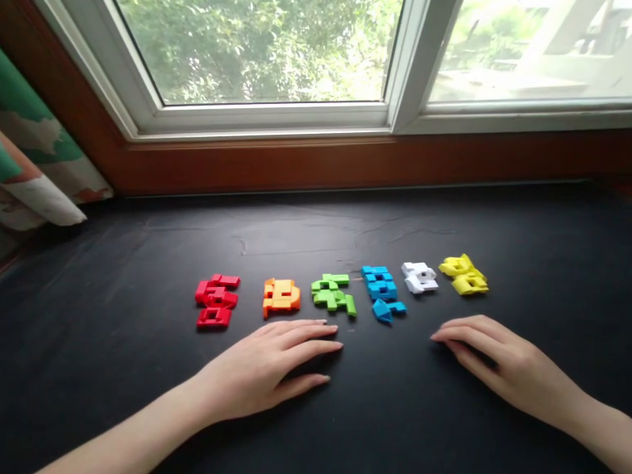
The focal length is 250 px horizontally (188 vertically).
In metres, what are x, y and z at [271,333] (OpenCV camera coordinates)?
(-0.049, 0.139, 0.273)

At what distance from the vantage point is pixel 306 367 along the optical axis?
0.262 meters

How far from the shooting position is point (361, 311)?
33.4 centimetres

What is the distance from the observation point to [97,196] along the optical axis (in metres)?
0.516

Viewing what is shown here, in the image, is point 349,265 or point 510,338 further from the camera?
point 349,265

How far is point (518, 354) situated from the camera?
23.1cm

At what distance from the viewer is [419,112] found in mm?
473

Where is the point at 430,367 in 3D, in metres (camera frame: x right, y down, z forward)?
(0.123, 0.186, 0.277)

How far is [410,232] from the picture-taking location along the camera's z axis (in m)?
0.460

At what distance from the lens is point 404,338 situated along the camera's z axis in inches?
11.94

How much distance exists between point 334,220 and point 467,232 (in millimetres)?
239

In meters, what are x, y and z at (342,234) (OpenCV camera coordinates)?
(0.047, -0.006, 0.455)

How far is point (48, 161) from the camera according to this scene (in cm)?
42.9

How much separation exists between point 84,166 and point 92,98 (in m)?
0.157

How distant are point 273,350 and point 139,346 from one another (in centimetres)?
16.9

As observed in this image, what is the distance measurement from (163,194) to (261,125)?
1.008ft

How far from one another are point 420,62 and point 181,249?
0.566 m

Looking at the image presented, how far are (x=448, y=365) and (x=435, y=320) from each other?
64 mm

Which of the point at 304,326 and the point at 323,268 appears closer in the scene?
the point at 304,326

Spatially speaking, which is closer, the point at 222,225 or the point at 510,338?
the point at 510,338

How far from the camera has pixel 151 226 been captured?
47.6 centimetres
